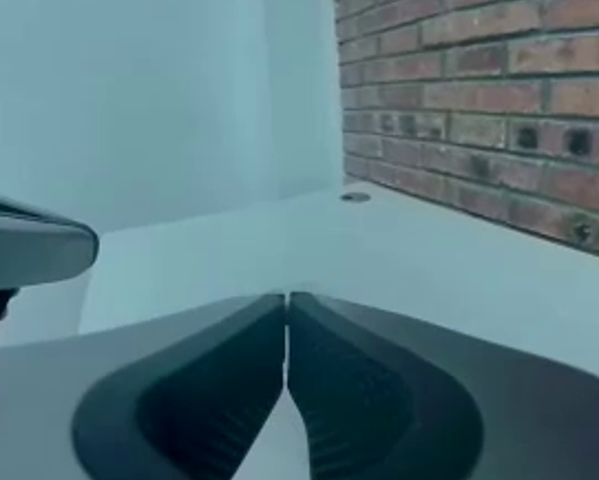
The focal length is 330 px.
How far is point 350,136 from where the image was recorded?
30.97 inches

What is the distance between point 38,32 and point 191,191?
555 mm

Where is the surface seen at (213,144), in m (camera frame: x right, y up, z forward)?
(-0.225, 0.239, 0.822)

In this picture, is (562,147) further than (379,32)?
No

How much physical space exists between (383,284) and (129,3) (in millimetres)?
821

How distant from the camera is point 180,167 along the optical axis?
0.811 meters

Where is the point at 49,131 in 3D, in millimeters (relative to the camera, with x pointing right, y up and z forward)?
(-603, 225, 660)

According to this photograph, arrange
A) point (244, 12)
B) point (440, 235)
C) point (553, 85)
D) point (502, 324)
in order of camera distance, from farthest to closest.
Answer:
point (244, 12), point (440, 235), point (553, 85), point (502, 324)

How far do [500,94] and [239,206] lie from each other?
0.687 meters

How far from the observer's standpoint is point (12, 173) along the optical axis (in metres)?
0.659

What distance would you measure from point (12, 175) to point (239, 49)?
0.665 m

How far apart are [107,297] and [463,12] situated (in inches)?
26.07

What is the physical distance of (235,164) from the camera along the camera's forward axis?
864 mm

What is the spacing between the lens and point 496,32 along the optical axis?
0.384 meters

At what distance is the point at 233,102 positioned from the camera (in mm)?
801

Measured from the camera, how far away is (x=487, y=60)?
1.370 feet

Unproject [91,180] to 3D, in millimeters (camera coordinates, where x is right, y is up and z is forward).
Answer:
(-513, 123, 740)

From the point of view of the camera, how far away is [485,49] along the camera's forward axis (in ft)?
1.353

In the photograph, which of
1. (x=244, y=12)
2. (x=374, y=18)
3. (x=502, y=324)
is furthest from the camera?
(x=244, y=12)

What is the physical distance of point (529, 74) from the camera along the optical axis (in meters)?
0.369

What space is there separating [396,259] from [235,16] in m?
0.717

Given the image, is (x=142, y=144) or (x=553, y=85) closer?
(x=553, y=85)

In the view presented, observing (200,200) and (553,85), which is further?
(200,200)
